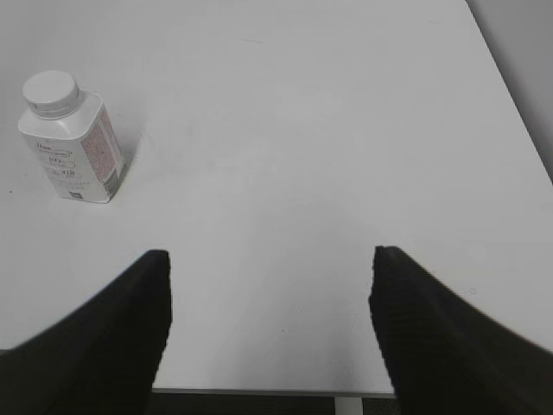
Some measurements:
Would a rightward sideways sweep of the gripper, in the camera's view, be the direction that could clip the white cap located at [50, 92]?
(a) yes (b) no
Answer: (b)
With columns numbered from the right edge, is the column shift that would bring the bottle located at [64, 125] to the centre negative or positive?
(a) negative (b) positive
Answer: (a)
